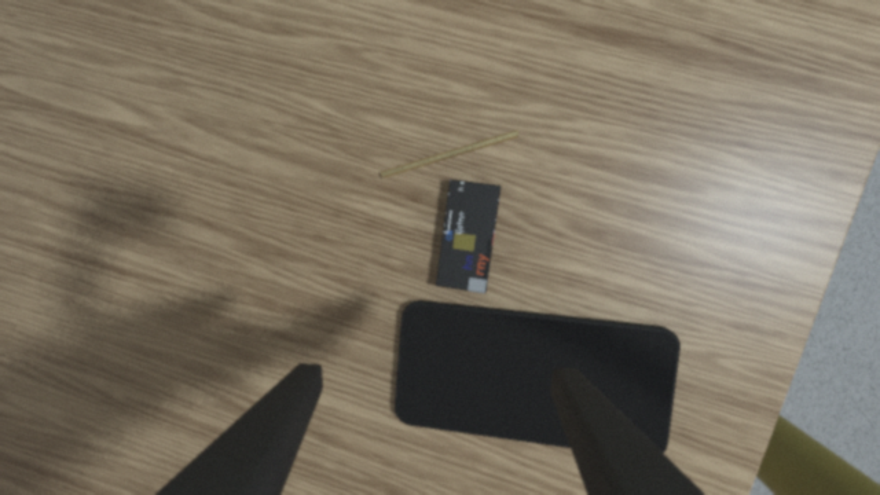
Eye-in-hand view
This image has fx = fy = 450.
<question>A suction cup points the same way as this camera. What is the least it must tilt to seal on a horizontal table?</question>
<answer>8 deg</answer>
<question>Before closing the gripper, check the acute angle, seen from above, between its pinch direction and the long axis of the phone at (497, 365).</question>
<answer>4 deg</answer>
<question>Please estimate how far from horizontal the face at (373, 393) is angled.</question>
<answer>0 deg</answer>
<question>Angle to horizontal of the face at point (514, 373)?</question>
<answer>0 deg</answer>
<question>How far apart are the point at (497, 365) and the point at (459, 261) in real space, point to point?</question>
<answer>6.5 centimeters</answer>
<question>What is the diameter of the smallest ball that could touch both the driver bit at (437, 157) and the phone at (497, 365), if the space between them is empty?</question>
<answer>7.7 centimeters</answer>
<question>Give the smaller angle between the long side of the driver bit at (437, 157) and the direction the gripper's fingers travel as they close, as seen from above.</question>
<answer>17 deg</answer>
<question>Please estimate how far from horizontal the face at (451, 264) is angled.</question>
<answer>0 deg</answer>
